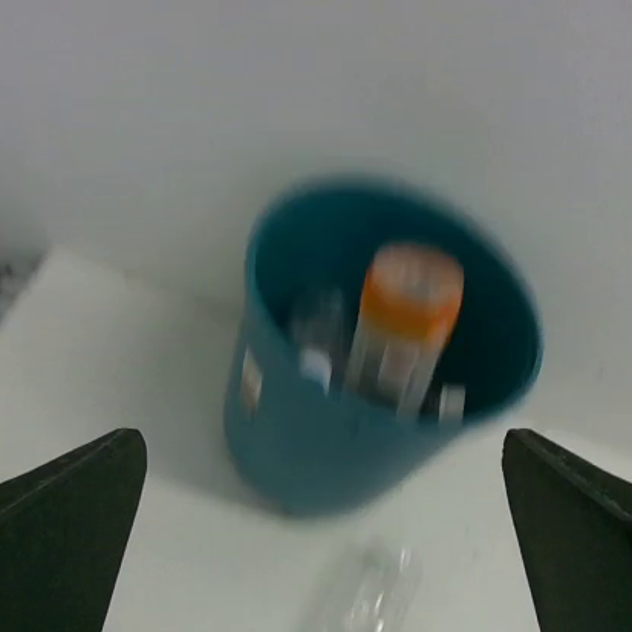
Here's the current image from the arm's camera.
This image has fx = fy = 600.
In the picture, would the bin at pixel (294, 444) be moved right or left to get to the orange-labelled bottle? Return JSON.
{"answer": "right"}
I need the image direction: is the bin at pixel (294, 444) up or down from the orange-labelled bottle in this shot? Return JSON.
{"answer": "down"}
